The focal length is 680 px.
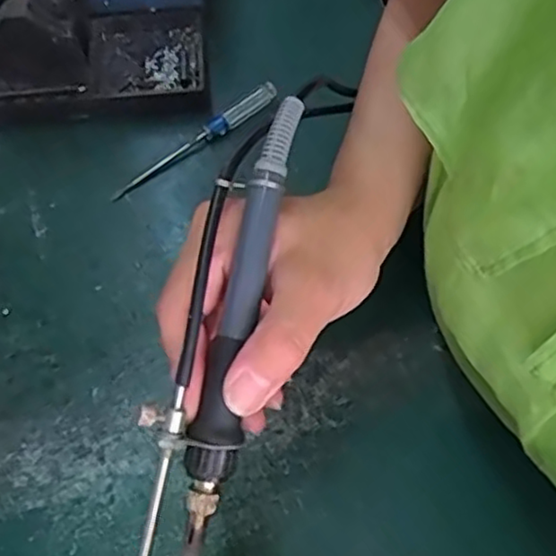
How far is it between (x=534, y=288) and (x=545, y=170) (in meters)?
0.049

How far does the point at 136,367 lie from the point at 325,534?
126mm

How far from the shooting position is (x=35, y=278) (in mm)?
385

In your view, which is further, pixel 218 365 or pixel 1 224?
pixel 1 224

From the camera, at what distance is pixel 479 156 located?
0.254 meters

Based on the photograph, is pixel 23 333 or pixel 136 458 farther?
pixel 23 333

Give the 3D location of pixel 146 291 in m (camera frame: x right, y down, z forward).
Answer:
(-0.072, 0.007, 0.377)

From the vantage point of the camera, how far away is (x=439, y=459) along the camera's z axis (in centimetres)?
32.5

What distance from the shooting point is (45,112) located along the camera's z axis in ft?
1.409

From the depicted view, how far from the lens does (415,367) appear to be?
34.7cm

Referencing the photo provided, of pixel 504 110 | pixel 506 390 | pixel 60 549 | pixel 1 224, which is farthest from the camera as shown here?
pixel 1 224

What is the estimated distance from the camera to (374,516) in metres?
0.313

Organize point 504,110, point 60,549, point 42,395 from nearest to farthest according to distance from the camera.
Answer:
point 504,110
point 60,549
point 42,395

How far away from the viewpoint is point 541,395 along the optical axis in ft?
0.826

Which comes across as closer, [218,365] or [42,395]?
[218,365]

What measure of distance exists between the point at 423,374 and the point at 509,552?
90 millimetres

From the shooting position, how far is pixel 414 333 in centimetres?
35.4

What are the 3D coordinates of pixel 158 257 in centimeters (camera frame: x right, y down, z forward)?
(-6.7, -1.1, 38.7)

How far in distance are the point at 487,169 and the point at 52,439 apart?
0.789 ft

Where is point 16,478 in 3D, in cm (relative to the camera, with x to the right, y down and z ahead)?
(-12.6, 9.6, 33.1)

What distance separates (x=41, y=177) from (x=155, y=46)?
0.120 meters

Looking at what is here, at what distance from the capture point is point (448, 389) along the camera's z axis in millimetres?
342

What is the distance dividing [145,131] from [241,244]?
18.9 cm
